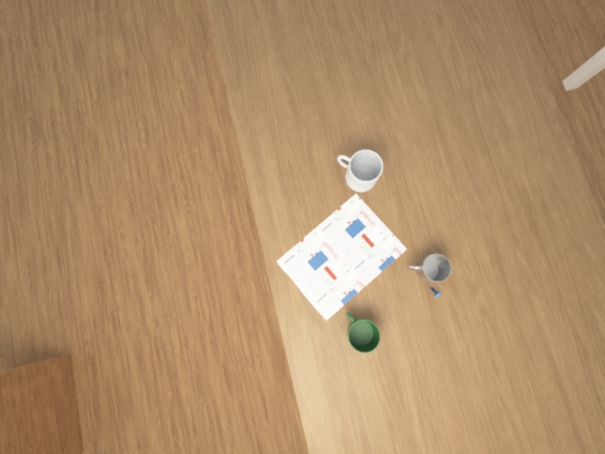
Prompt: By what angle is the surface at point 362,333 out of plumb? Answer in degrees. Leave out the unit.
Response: 90

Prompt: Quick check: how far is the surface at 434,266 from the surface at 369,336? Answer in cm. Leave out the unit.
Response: 26.1

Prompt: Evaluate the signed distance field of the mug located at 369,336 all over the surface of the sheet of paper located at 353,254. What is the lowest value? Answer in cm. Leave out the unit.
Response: 2.9

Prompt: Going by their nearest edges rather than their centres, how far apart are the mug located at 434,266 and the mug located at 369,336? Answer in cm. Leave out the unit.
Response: 16.8

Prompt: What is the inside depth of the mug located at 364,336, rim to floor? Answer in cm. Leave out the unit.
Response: 7.0

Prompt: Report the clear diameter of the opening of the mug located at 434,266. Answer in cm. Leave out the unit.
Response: 6.8

